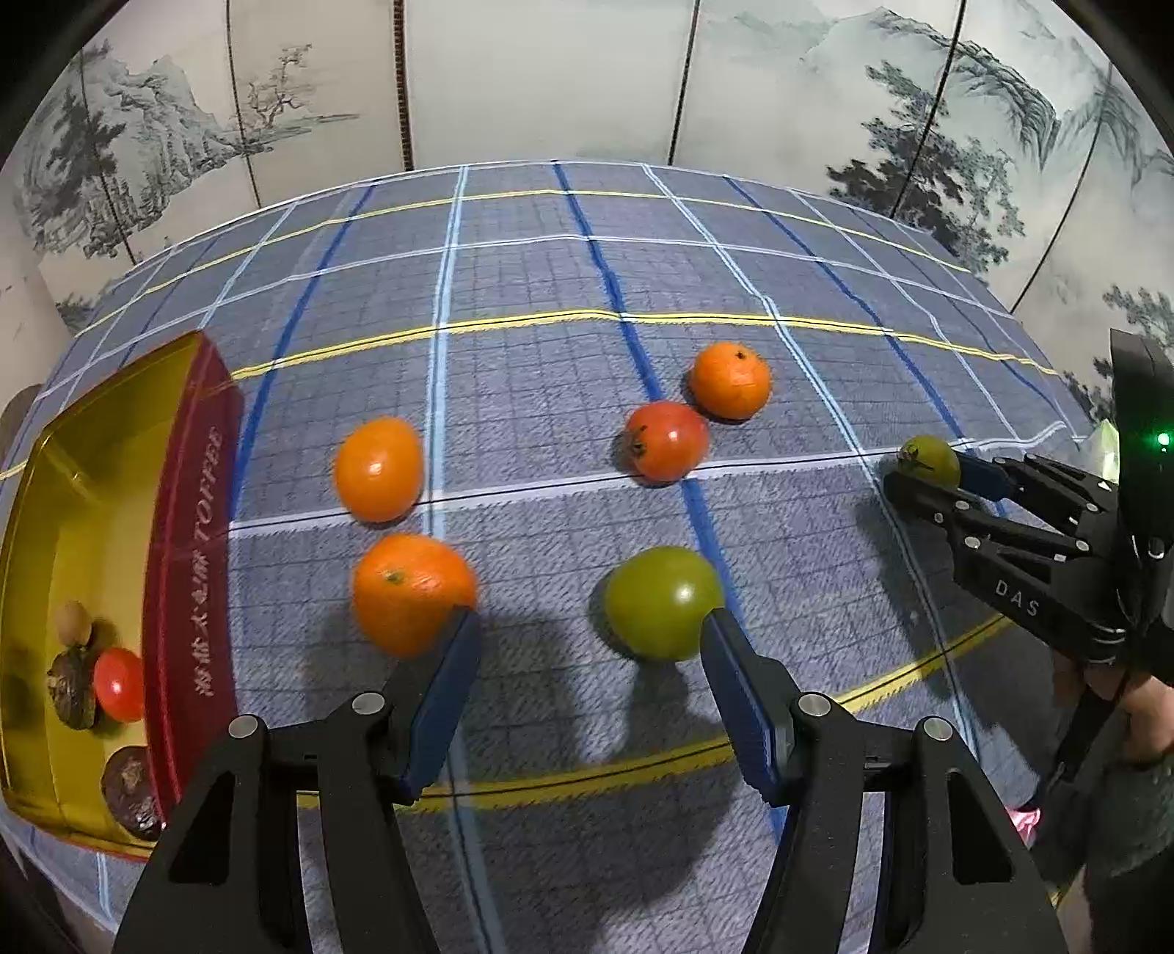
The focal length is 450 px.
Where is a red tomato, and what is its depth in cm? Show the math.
Pixel: (666, 435)
Edge pixels: (635, 468), (693, 410)
Span in the image = sqrt((693 - 635)^2 + (468 - 410)^2) = 82 px
Actual span ≈ 3.2 cm
Depth = focal length * actual span / span in the image = 450 * 3.2 / 82 = 17.6 cm
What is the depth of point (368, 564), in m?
0.124
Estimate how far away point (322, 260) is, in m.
0.276
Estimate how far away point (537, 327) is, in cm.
23.3
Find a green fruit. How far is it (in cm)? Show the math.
Pixel: (658, 597)
Edge pixels: (633, 652), (689, 550)
Span in the image = sqrt((689 - 633)^2 + (652 - 550)^2) = 116 px
Actual span ≈ 3.5 cm
Depth = focal length * actual span / span in the image = 450 * 3.5 / 116 = 13.6 cm
